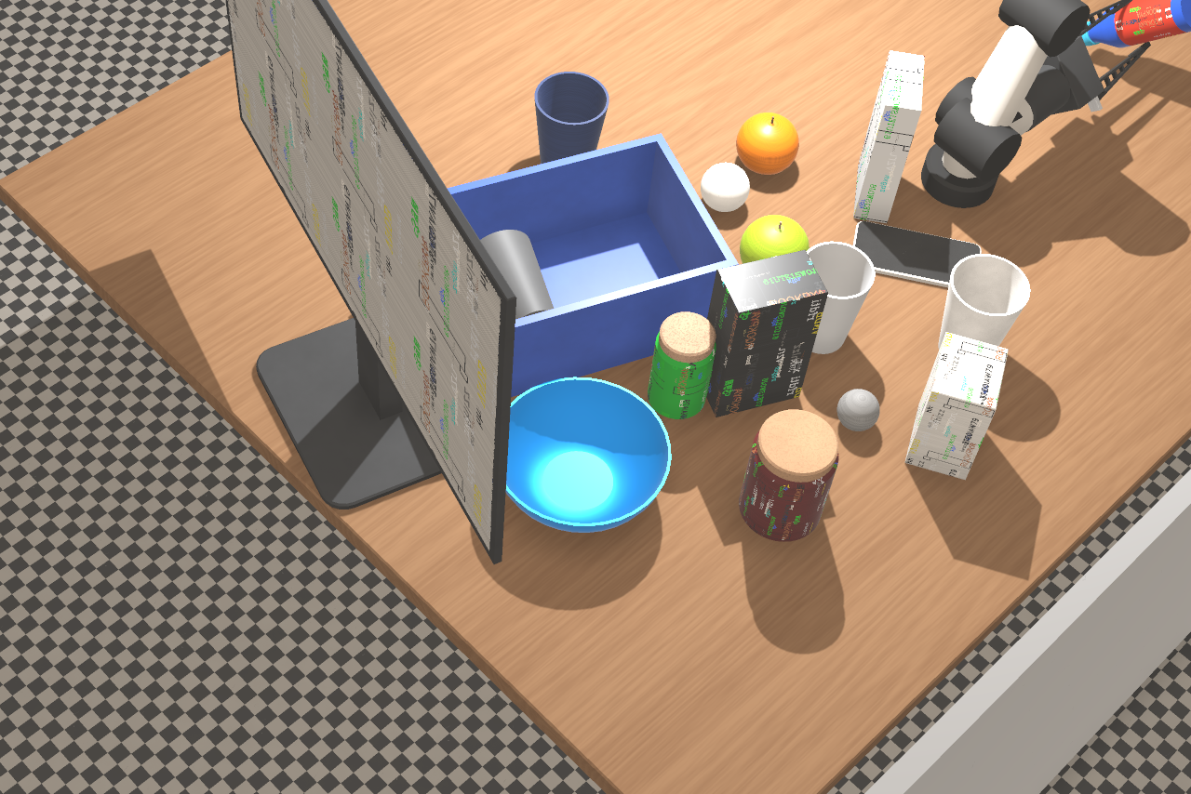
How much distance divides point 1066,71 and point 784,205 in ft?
1.179

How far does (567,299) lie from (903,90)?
17.01 inches

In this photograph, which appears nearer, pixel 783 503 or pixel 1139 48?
pixel 783 503

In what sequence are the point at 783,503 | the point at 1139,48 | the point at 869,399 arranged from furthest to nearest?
1. the point at 1139,48
2. the point at 869,399
3. the point at 783,503

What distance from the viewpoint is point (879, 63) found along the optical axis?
7.329ft

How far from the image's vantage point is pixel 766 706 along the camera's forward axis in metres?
1.699

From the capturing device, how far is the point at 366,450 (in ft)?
5.990

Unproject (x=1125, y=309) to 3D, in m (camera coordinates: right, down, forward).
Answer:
(0.602, -0.100, 2.024)

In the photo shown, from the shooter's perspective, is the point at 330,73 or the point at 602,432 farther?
the point at 602,432

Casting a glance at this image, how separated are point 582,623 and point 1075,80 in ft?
2.904

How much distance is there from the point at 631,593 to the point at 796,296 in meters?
0.338

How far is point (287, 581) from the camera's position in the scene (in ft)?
8.040

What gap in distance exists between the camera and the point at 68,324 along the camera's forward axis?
268.1cm

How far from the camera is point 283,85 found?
5.486 ft

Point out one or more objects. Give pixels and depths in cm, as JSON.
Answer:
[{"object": "cup", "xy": [572, 107], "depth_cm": 206.0}, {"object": "box", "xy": [763, 331], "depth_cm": 179.0}]

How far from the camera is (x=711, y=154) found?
212.0 cm

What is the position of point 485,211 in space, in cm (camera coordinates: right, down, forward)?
(-12.0, -20.2, 193.8)

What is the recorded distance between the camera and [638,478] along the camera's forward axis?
1824 millimetres
